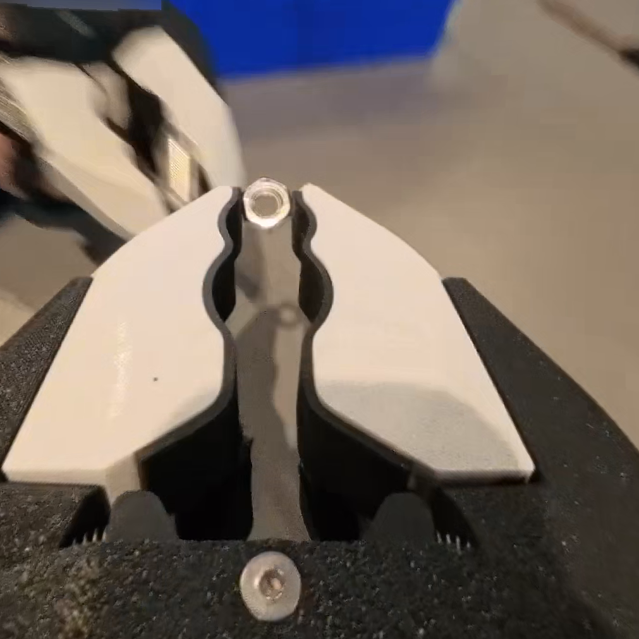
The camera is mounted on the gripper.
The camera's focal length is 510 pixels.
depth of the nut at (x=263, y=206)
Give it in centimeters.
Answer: About 14.0 centimeters
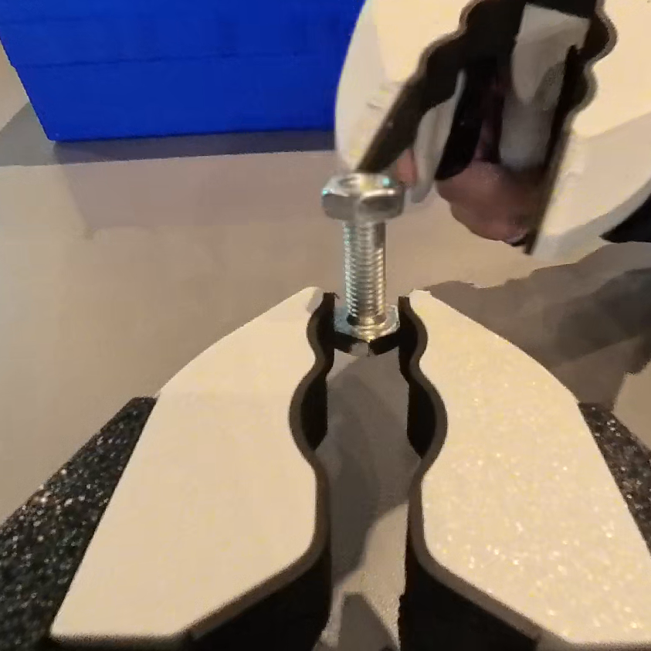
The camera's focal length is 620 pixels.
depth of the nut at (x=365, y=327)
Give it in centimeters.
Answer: About 12.4 centimeters
